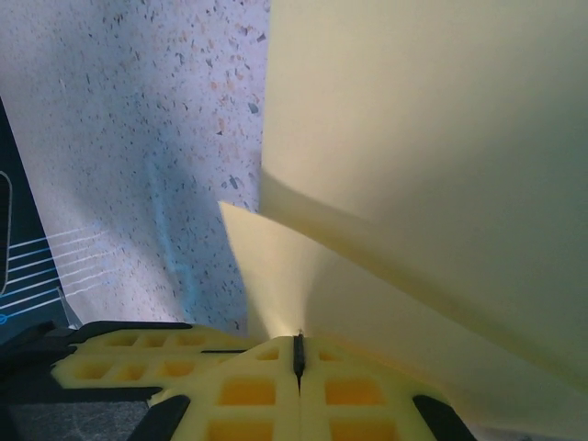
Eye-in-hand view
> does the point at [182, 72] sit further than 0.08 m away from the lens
yes
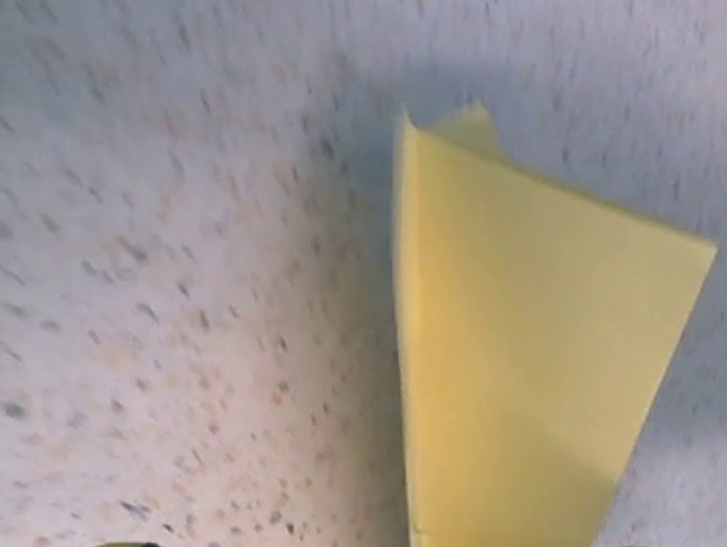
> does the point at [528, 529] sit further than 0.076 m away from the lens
yes
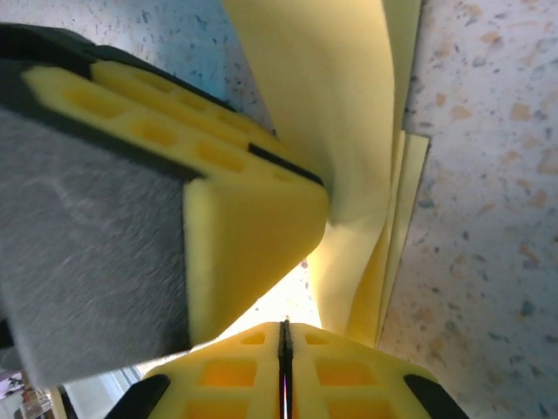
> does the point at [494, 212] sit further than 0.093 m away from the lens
no
